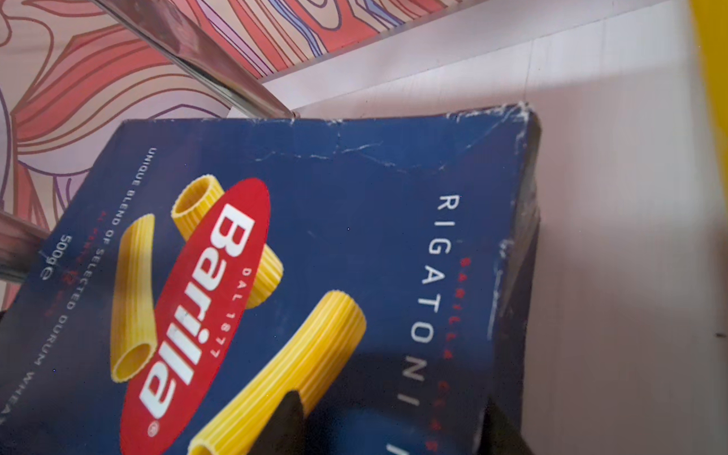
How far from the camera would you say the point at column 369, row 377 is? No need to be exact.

About 10 centimeters.

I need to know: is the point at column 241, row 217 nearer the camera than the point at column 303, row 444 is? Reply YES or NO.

NO.

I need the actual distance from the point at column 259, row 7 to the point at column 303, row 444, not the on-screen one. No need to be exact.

About 55 centimeters.

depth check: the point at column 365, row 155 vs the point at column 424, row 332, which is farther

The point at column 365, row 155.

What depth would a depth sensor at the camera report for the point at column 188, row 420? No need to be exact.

About 11 centimeters.

